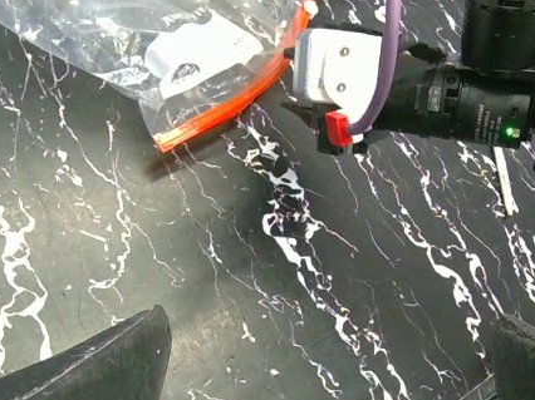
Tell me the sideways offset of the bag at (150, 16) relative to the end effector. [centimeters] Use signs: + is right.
-15.6
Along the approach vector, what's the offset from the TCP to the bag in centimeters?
36.1
